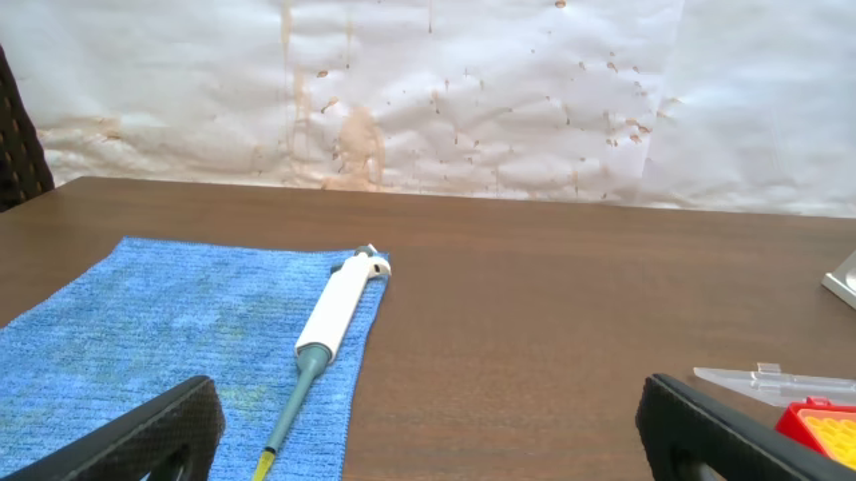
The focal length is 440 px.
fingertip-to-blue cloth @ (182, 309) lateral offset:
8.8 in left
the pipette @ (323, 334) from gripper fingertips:
10.0 in
forward distance from the jaw tips along the gripper's pointing direction to the blue cloth @ (182, 309):
9.0 in
